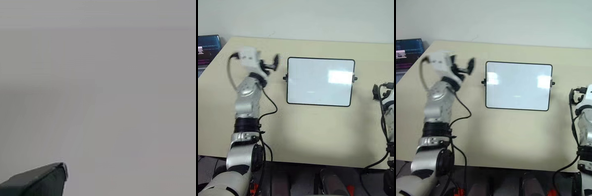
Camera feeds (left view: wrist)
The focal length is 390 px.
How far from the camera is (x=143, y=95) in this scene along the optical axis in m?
0.29

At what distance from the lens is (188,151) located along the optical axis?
234mm

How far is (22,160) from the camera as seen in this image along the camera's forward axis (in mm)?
238

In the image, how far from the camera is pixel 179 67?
329 millimetres

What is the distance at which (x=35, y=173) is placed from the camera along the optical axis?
0.309ft
